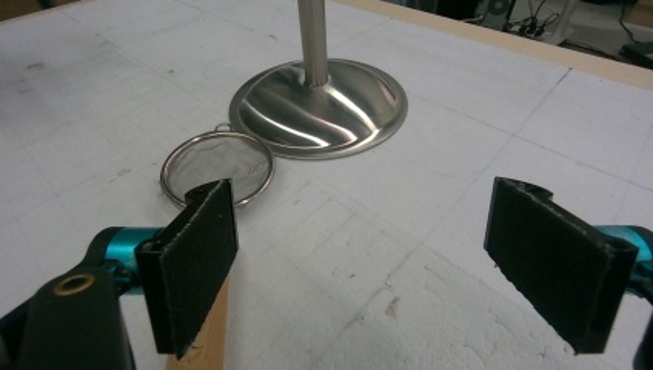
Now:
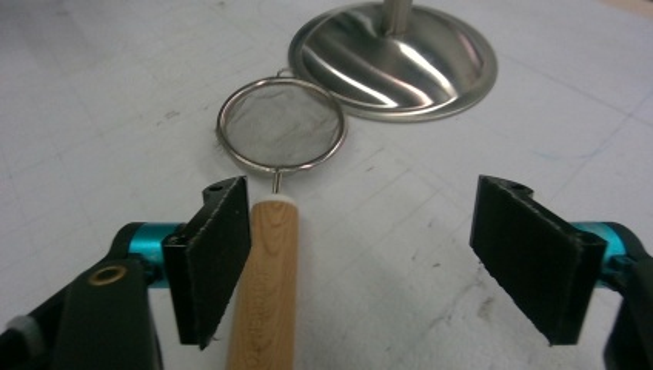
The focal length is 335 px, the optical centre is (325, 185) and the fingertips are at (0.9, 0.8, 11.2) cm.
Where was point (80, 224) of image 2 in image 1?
[35, 277]
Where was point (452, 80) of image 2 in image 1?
[372, 118]
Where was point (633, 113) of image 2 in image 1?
[516, 133]
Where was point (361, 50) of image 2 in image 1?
[293, 100]
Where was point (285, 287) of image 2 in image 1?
[217, 307]
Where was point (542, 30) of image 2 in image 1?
[446, 70]
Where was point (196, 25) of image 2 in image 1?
[147, 92]
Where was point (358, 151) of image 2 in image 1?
[287, 187]
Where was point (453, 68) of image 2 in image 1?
[373, 107]
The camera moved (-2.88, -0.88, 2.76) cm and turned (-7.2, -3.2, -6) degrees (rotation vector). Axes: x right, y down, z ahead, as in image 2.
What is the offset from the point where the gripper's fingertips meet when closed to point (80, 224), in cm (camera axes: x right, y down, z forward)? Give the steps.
Match in image 1: (35, 277)
Lens distortion: small
Corrected for the turn = (35, 277) rotated by (7.2, 3.2, 6) degrees = (66, 202)
Disparity in y = 202 - 224 = -22 px
Pixels from centre = 202 - 185 = 17 px
Depth = (focal length × move down - pixels from centre × move ahead) / disparity = (335 × (-0.88) - 17 × 2.76) / (-22) = (-294.8 - 46.92) / (-22) = -341.72 / (-22) = 15.5 cm
Right of the camera = (x - centre x) × depth / focal length = (80 - 325) × 15.5 / 335 = -11.3 cm
Down from the camera = (y - centre y) × depth / focal length = (224 - 185) × 15.5 / 335 = 1.8 cm
From the fingertips = (right, down, depth) - fingertips = (-11.3, 1.8, 15.5) - (0.9, 0.8, 11.2) = (-12.2, 1.0, 4.3) cm
Between the fingers? no
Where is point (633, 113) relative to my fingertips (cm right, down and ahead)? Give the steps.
Match in image 1: (516, 133)
Lens distortion: small
Corrected for the turn = (516, 133) rotated by (7.2, 3.2, 6) degrees = (554, 109)
Disparity in x = 554 - 633 = -79 px
Pixels from centre = 554 - 325 = 229 px
Depth = (focal length × move right - pixels from centre × move ahead) / disparity = (335 × (-2.88) - 229 × 2.76) / (-79) = (-964.8 - 632.04) / (-79) = -1596.84 / (-79) = 20.2 cm
Right of the camera ≈ 18.8 cm
Down from the camera ≈ -4.4 cm
From the fingertips = (right, down, depth) - fingertips = (18.8, -4.4, 20.2) - (0.9, 0.8, 11.2) = (17.9, -5.2, 9.0) cm
Between the fingers? no
